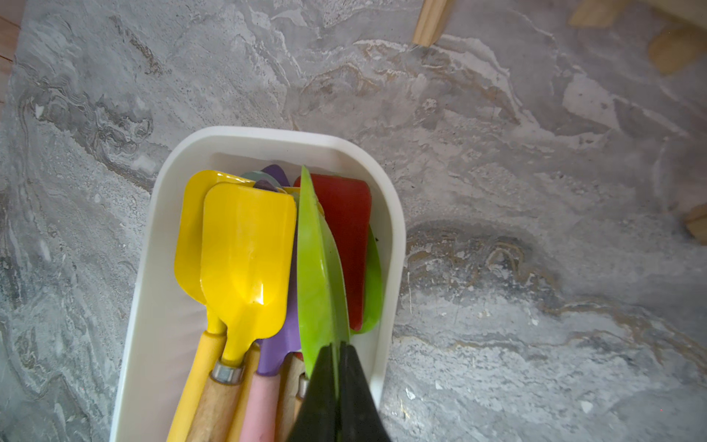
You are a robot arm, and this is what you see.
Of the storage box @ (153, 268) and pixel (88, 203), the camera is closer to the storage box @ (153, 268).
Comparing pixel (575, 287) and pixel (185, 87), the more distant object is pixel (185, 87).
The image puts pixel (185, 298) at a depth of 18.3cm.
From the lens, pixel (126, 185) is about 26.8cm away.
